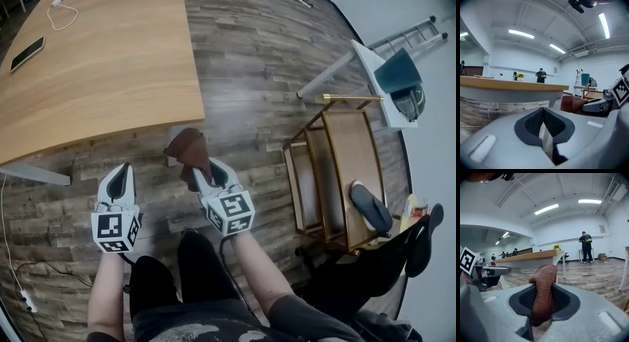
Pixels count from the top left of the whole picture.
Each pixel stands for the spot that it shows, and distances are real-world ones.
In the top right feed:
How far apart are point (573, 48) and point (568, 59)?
106.8 centimetres

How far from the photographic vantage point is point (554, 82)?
449.3 cm

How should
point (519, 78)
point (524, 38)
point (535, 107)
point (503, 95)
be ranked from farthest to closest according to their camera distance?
point (524, 38), point (535, 107), point (519, 78), point (503, 95)

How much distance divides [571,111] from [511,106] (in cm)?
150.1

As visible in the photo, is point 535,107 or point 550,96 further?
point 535,107

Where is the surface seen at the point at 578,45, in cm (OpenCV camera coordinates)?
(227.1, -256.4, 243.3)

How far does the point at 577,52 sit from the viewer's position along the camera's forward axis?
2.513 meters

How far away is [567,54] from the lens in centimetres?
326.6

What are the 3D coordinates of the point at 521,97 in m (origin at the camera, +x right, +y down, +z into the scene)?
(-0.076, 0.045, 0.153)

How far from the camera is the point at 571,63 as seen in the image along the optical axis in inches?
143.69

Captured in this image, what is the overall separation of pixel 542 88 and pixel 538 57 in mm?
3819

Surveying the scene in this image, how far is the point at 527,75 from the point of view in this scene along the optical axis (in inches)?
127.25

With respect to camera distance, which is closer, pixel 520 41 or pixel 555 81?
pixel 520 41

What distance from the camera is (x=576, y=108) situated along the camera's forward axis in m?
0.156

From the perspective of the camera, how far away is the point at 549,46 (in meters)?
2.855

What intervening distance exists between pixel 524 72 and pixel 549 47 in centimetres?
244.8

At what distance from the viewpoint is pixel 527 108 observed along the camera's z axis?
1.259 m

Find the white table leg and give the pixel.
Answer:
(552, 104)
